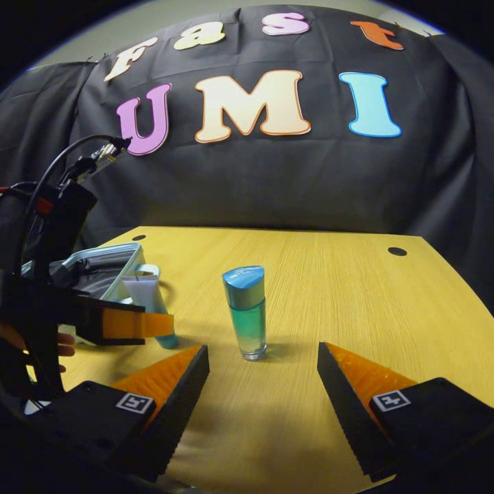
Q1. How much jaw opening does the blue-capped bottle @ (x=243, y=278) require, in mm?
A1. 38 millimetres

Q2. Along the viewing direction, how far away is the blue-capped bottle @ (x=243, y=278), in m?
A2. 0.215 metres

